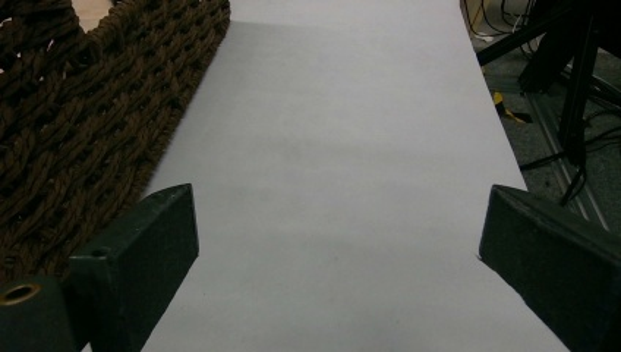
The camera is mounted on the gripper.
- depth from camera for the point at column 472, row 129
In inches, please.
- 9.2 inches.
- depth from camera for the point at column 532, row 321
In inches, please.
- 6.1 inches.
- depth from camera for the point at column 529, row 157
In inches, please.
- 45.2 inches.
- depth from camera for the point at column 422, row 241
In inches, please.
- 7.1 inches.
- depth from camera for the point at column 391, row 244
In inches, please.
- 7.0 inches.
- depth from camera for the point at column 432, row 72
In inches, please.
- 10.9 inches.
